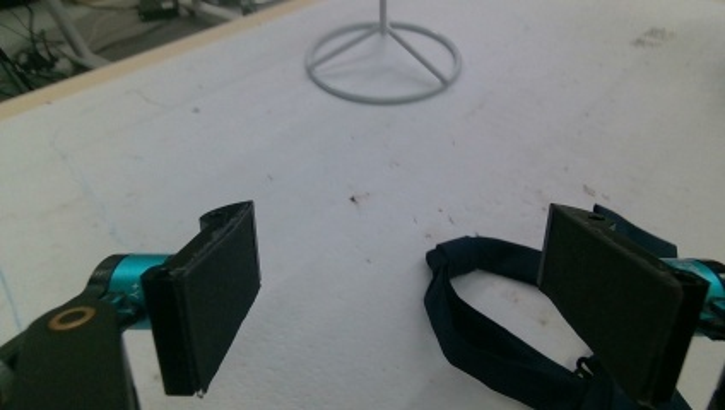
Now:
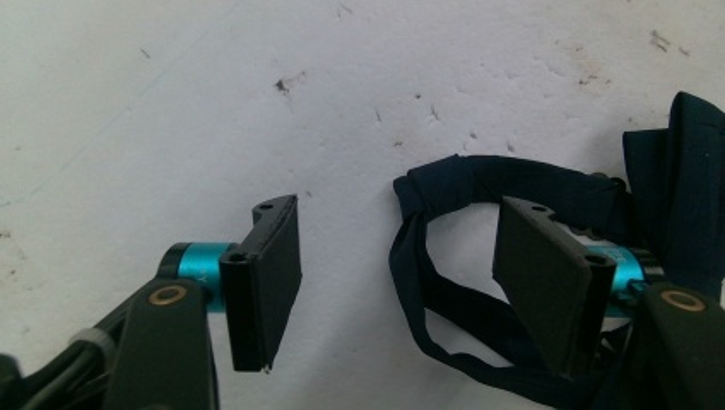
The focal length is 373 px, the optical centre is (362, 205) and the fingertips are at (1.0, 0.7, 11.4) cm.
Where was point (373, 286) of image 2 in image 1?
[411, 322]
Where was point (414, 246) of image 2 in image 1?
[443, 284]
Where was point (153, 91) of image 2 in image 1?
[271, 197]
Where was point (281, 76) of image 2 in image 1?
[353, 194]
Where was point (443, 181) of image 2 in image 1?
[460, 249]
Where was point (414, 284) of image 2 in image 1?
[444, 308]
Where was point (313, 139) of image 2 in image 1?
[373, 229]
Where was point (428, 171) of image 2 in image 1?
[450, 244]
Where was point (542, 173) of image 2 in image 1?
[523, 253]
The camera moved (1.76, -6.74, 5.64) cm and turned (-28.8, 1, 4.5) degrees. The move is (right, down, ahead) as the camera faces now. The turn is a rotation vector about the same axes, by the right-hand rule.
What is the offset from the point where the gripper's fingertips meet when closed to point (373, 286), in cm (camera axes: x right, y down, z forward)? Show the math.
Match in image 1: (411, 322)
Lens distortion: small
Without the rotation = (411, 322) rotated by (28.8, -1, -4.5) degrees = (405, 126)
Disparity in y = 126 - 286 = -160 px
Pixels from centre = 126 - 205 = -79 px
Depth = (focal length * move down - pixels from centre * move ahead) / disparity = (373 * (-6.74) - (-79) * 5.64) / (-160) = (-2514.02 - (-445.56)) / (-160) = -2068.46 / (-160) = 12.9 cm
Right of the camera = (x - centre x) * depth / focal length = (373 - 362) * 12.9 / 373 = 0.4 cm
Down from the camera = (y - centre y) * depth / focal length = (286 - 205) * 12.9 / 373 = 2.8 cm
From the fingertips = (right, down, depth) - fingertips = (0.4, 2.8, 12.9) - (1.0, 0.7, 11.4) = (-0.6, 2.1, 1.5) cm
Would closing now pinch that exact spot? no
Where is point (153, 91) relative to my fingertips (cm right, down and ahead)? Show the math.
Match in image 1: (271, 197)
Lens distortion: small
Without the rotation = (271, 197) rotated by (28.8, -1, -4.5) degrees = (241, -2)
Disparity in y = -2 - 91 = -93 px
Pixels from centre = -2 - 205 = -207 px
Depth = (focal length * move down - pixels from centre * move ahead) / disparity = (373 * (-6.74) - (-207) * 5.64) / (-93) = (-2514.02 - (-1167.48)) / (-93) = -1346.54 / (-93) = 14.5 cm
Right of the camera = (x - centre x) * depth / focal length = (153 - 362) * 14.5 / 373 = -8.1 cm
Down from the camera = (y - centre y) * depth / focal length = (91 - 205) * 14.5 / 373 = -4.4 cm
From the fingertips = (right, down, depth) - fingertips = (-8.1, -4.4, 14.5) - (1.0, 0.7, 11.4) = (-9.1, -5.1, 3.1) cm
Would closing now pinch that exact spot? no
